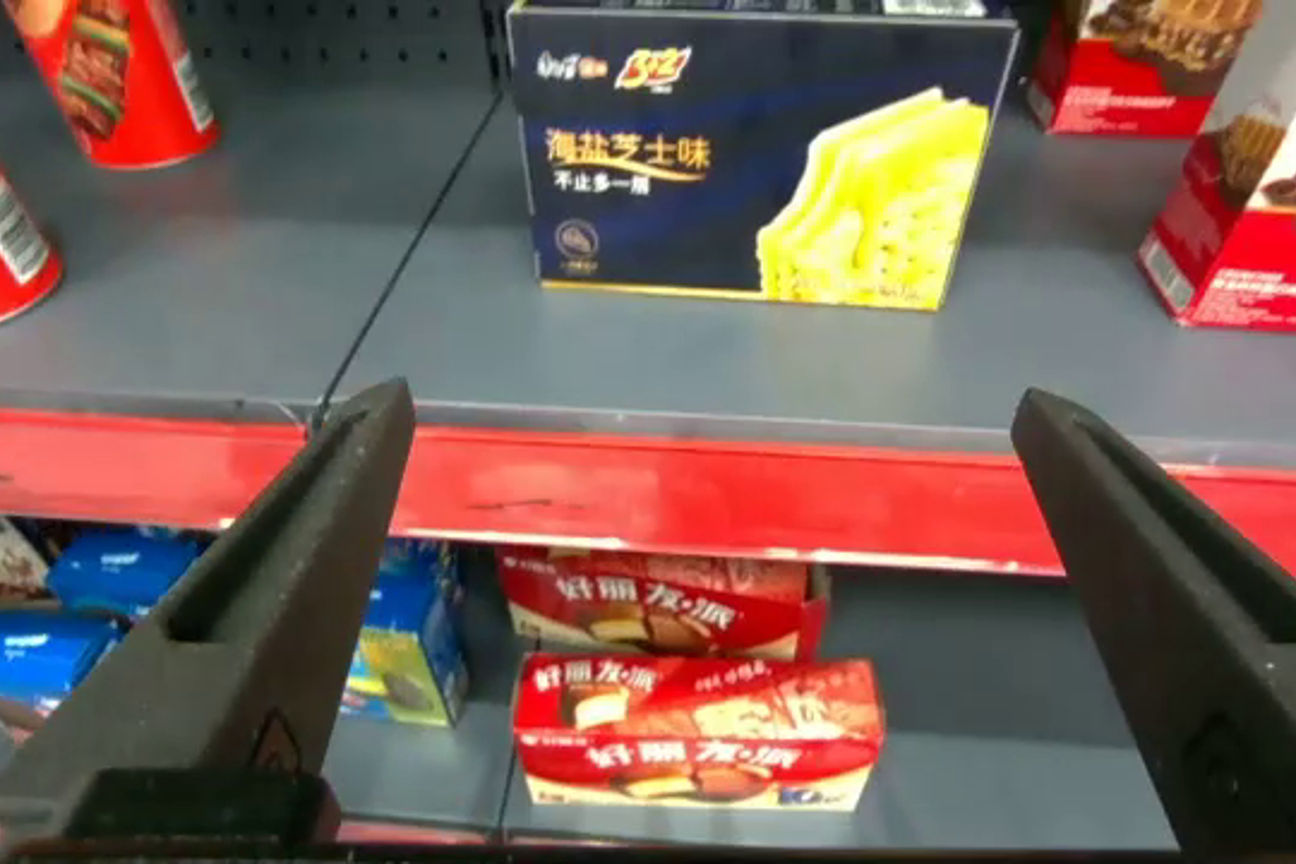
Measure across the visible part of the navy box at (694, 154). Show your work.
Real size ≈ 16.1 cm
Edge pixels: (526, 154), (982, 154)
Size in the image = 982 − 526 = 456 px
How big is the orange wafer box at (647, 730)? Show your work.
Real size ≈ 23.8 cm
Edge pixels: (514, 728), (881, 736)
Size in the image = √((881 − 514)² + (736 − 728)²) = 367 px
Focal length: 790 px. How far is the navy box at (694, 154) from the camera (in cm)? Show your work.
Distance from the camera = focal length × real size ÷ size in the image = 790 × 16.1 ÷ 456 = 27.9 cm
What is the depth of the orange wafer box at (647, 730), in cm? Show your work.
Distance from the camera = focal length × real size ÷ size in the image = 790 × 23.8 ÷ 367 = 51.2 cm
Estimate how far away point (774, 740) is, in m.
0.508
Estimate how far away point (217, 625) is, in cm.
8.0
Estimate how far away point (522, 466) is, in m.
0.271
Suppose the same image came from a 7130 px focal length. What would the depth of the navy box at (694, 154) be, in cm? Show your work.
Distance from the camera = focal length × real size ÷ size in the image = 7130 × 16.1 ÷ 456 = 251.7 cm
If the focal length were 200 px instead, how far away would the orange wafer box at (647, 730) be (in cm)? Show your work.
Distance from the camera = focal length × real size ÷ size in the image = 200 × 23.8 ÷ 367 = 13.0 cm
